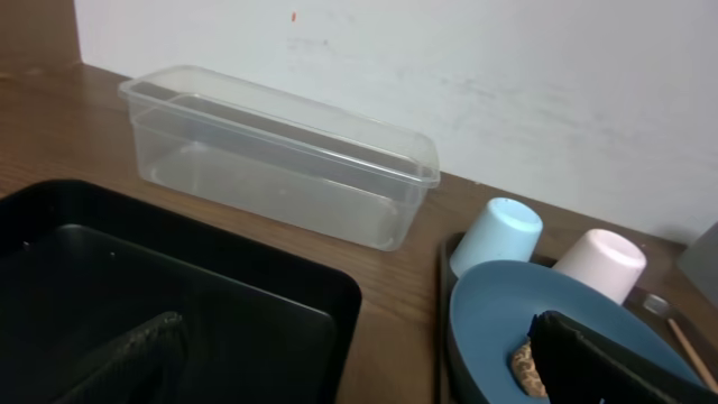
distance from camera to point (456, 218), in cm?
Approx. 49.4 centimetres.
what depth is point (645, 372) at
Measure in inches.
Approx. 2.5 inches.
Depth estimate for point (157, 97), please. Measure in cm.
Approx. 38.6 centimetres.
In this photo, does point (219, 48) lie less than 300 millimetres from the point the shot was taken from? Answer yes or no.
No.
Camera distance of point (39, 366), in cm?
Approx. 21.3 centimetres.
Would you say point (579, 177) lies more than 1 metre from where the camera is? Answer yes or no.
No.
